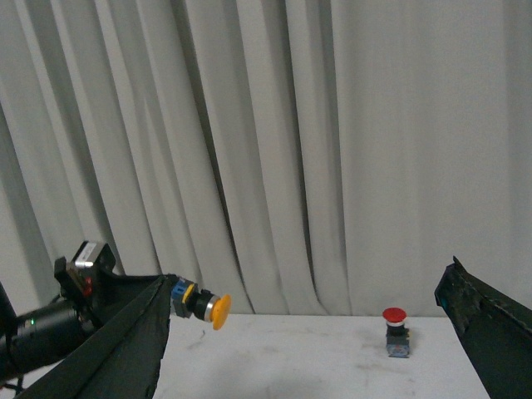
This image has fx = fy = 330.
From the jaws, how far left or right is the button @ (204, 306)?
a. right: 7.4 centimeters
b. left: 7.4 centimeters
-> b.
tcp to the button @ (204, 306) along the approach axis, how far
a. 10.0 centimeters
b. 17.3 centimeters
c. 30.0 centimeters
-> b.
